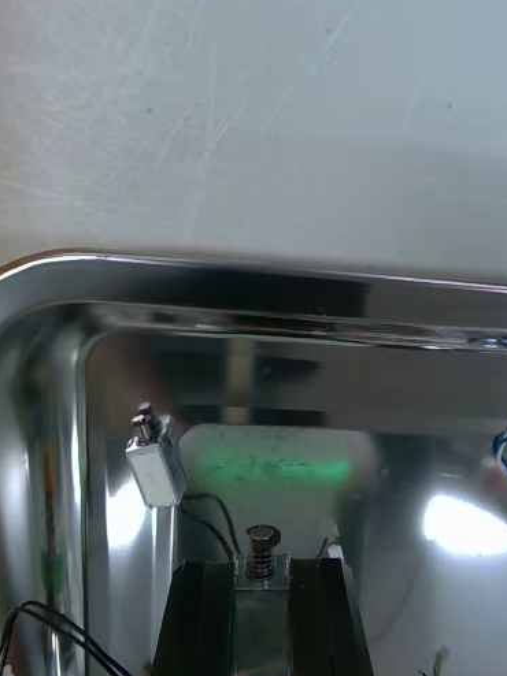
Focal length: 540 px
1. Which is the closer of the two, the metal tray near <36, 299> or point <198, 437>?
the metal tray near <36, 299>
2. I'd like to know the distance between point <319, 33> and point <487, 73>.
roughly 45 millimetres
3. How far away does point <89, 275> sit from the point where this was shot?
roughly 119 millimetres
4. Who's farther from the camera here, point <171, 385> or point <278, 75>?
point <171, 385>
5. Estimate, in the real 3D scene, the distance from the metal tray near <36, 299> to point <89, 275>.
roughly 13 millimetres
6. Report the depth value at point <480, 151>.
roughly 142 millimetres
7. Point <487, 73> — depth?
roughly 135 millimetres
